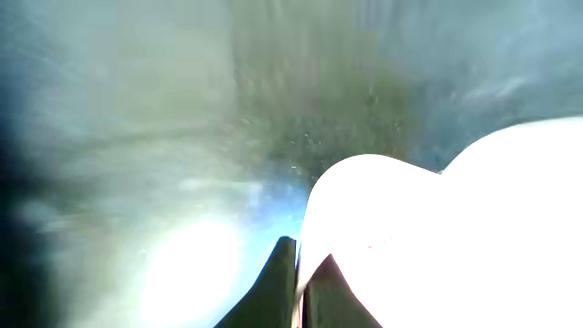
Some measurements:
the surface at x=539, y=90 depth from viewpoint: 0.189 metres.
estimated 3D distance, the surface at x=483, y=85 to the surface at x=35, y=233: 0.292 metres.
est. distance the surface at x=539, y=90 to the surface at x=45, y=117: 0.306 metres.
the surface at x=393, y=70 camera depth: 0.182 metres.
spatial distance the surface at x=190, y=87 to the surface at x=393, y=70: 0.124 metres.
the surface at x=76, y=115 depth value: 0.173 metres.
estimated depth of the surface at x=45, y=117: 0.172 metres.
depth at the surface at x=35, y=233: 0.177 metres.
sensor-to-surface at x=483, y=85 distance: 0.186 metres.
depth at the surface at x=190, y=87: 0.176 metres.
